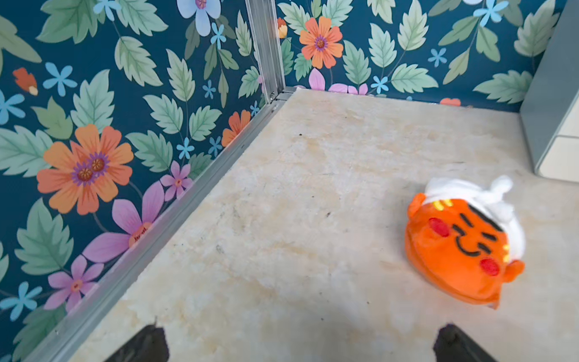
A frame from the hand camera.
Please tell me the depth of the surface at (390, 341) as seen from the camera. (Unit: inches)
About 9.3 in.
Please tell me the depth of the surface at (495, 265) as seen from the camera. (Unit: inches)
About 8.7 in.
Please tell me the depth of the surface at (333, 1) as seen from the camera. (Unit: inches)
About 19.0 in.
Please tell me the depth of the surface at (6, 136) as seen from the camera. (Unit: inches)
About 11.1 in.
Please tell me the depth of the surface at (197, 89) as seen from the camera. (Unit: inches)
About 18.2 in.
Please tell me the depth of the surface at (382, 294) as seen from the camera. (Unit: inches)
About 10.4 in.
